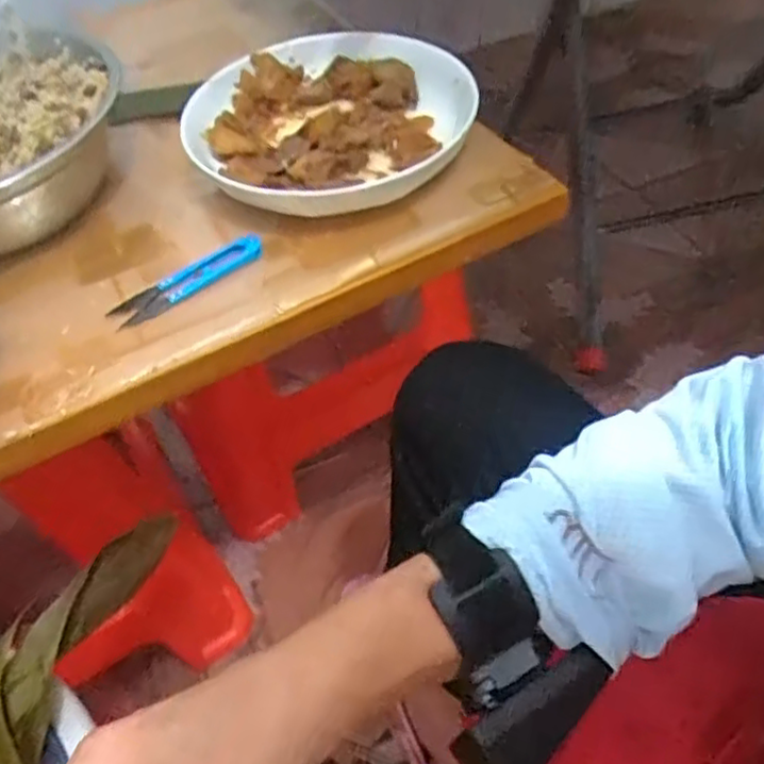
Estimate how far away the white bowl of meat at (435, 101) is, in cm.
52.7
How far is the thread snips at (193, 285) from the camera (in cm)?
45.0
